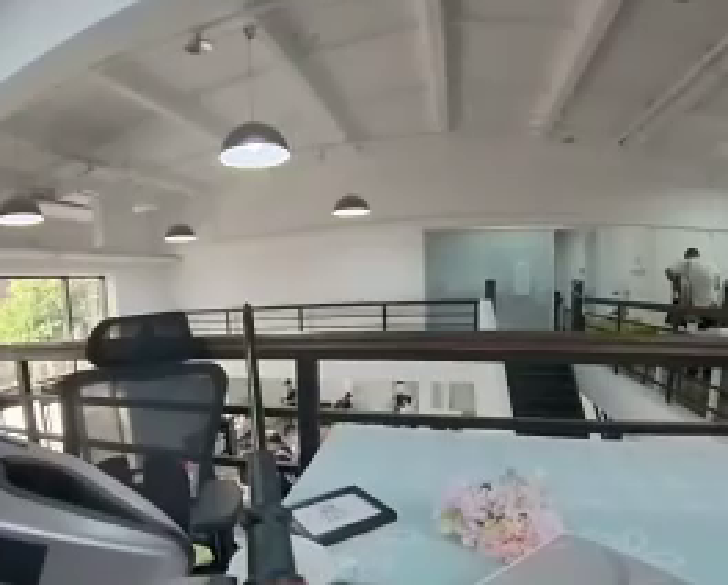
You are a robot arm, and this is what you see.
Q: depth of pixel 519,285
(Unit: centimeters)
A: About 628.5 centimeters.
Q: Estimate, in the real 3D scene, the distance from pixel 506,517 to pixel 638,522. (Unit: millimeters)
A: About 273 millimeters.
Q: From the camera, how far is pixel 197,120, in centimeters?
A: About 440.2 centimeters.
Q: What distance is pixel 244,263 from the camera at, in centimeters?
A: About 612.0 centimeters.
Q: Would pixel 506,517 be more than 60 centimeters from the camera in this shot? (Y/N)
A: N.
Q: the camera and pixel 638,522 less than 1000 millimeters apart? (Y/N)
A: Y.
